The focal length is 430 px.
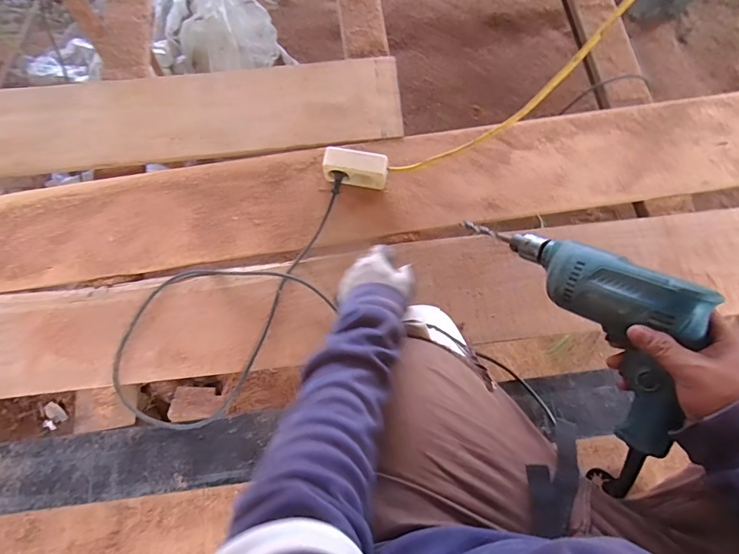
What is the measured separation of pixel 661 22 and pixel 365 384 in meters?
2.589

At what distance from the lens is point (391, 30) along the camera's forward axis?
2215mm

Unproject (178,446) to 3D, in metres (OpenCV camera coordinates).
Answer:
(-0.289, 0.257, 0.653)

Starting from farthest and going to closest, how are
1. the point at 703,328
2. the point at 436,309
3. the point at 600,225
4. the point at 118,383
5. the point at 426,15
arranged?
the point at 426,15 > the point at 600,225 > the point at 118,383 > the point at 436,309 > the point at 703,328

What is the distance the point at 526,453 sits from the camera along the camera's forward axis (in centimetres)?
44.4

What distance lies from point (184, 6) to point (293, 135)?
1875mm

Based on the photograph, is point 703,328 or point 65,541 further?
point 65,541

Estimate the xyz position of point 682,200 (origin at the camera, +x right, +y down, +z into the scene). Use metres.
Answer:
(0.565, -0.137, 0.766)

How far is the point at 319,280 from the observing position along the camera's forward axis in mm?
721

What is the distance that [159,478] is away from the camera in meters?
0.641

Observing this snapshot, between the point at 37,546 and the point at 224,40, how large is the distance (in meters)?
1.811

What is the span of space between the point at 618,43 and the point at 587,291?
2.412 feet

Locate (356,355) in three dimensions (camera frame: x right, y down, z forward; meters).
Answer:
(-0.012, 0.077, 0.426)

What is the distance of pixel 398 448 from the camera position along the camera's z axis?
432mm

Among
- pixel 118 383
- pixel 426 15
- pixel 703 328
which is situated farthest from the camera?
pixel 426 15

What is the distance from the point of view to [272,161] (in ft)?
2.621

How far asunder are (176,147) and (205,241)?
0.226 meters

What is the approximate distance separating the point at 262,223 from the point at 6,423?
151.9 cm

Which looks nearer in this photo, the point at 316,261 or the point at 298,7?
the point at 316,261

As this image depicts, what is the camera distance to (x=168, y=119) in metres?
0.862

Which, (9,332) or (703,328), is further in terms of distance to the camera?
(9,332)

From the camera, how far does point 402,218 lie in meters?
0.769

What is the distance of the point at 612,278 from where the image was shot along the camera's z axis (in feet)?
1.387
